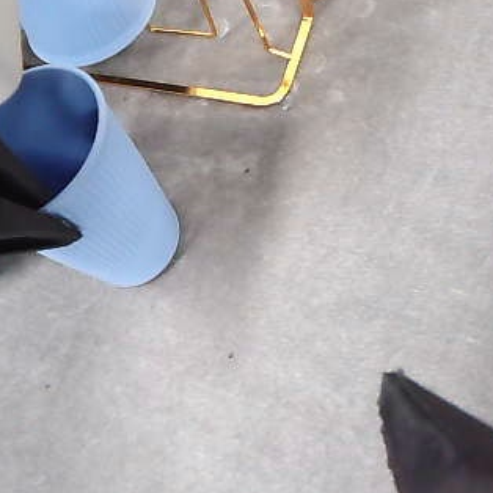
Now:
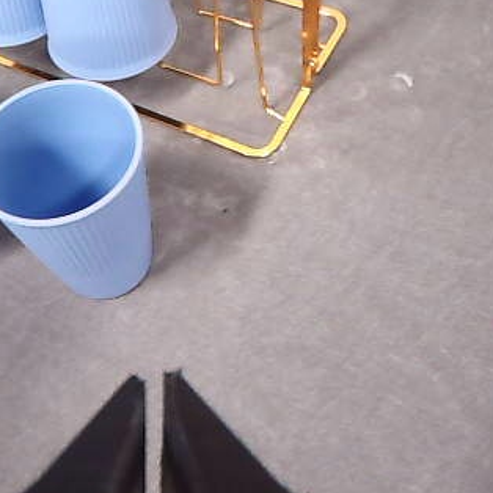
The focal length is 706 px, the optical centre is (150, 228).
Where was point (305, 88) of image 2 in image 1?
[307, 18]
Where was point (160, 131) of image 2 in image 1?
[162, 100]
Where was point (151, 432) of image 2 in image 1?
[215, 421]
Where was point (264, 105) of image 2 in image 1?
[266, 47]
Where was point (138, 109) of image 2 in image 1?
[136, 82]
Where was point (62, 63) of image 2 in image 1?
[44, 56]
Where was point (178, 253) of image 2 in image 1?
[206, 227]
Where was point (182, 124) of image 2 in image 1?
[185, 88]
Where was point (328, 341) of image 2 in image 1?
[383, 288]
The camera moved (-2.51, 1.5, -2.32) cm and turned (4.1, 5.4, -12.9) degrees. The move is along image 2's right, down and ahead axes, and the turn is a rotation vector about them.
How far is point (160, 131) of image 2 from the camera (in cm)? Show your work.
In image 1: (162, 100)
Lens distortion: small
Without the rotation = (162, 100) rotated by (-4.1, -5.4, 12.9) degrees = (119, 150)
Shift in x = 119 − 160 = -41 px
Pixels from centre = 119 − 150 = -31 px
Depth = (focal length × move right − pixels from centre × move ahead) ÷ shift = (706 × (-2.51) − (-31) × (-2.32)) ÷ (-41) = (-1772.06 − 71.92) ÷ (-41) = -1843.98 ÷ (-41) = 45.0 cm
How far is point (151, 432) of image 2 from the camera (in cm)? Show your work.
In image 1: (215, 421)
Lens distortion: small
Without the rotation = (215, 421) rotated by (-4.1, -5.4, 12.9) degrees = (98, 478)
Shift in x = 98 − 151 = -53 px
Pixels from centre = 98 − 150 = -52 px
Depth = (focal length × move right − pixels from centre × move ahead) ÷ shift = (706 × (-2.51) − (-52) × (-2.32)) ÷ (-53) = (-1772.06 − 120.64) ÷ (-53) = -1892.7 ÷ (-53) = 35.7 cm
